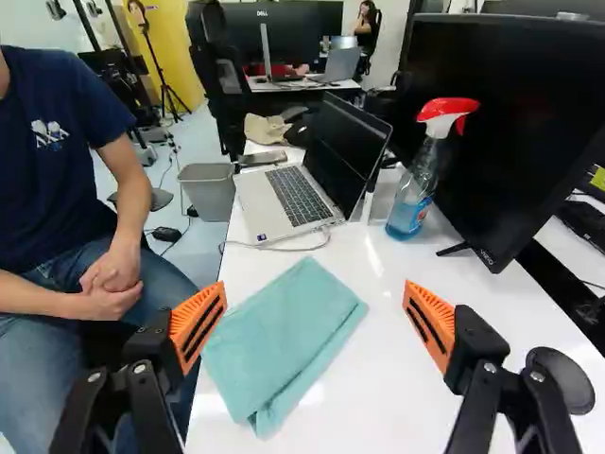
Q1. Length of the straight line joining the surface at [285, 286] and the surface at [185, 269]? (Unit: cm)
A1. about 128.2 centimeters

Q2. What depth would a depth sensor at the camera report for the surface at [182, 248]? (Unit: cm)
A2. about 154.9 centimeters

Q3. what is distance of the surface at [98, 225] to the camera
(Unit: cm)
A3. about 67.1 centimeters

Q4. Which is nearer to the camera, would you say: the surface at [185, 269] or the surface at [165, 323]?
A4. the surface at [165, 323]

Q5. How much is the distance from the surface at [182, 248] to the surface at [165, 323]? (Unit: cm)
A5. about 164.3 centimeters

